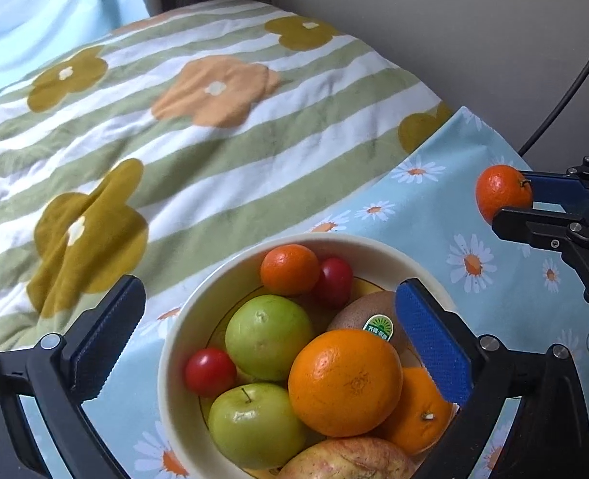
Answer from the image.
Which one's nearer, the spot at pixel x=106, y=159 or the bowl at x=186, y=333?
the bowl at x=186, y=333
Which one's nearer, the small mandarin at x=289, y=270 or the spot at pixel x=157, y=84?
the small mandarin at x=289, y=270
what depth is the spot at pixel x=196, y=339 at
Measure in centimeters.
17.2 cm
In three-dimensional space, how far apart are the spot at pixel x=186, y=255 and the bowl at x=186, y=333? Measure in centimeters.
25.8 cm
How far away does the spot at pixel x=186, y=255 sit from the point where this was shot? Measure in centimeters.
40.5 cm
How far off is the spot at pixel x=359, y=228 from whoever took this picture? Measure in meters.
0.250 m
